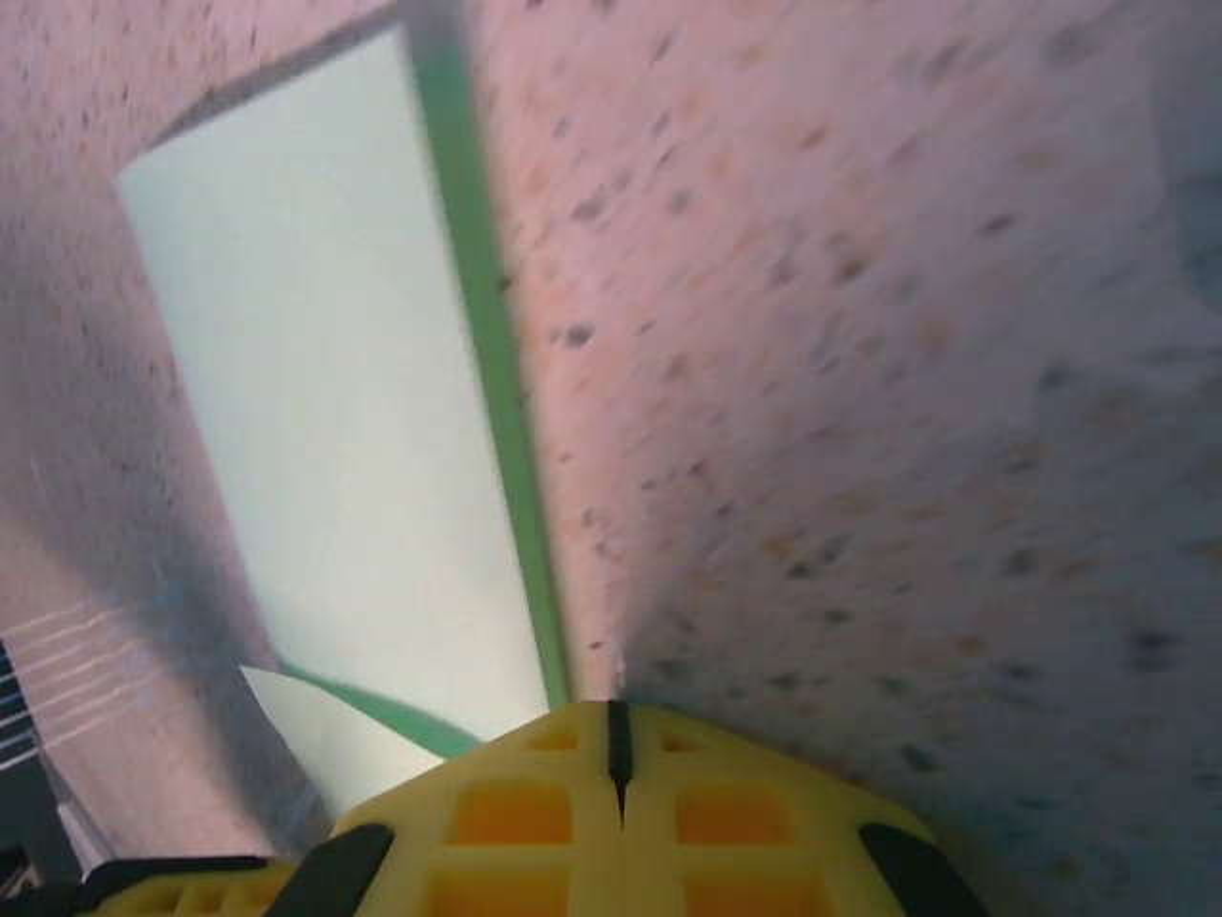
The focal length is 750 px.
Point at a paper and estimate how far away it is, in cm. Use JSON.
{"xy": [291, 228], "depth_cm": 11.1}
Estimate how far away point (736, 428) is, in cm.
7.0
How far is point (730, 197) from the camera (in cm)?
6.3
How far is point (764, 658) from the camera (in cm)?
7.6
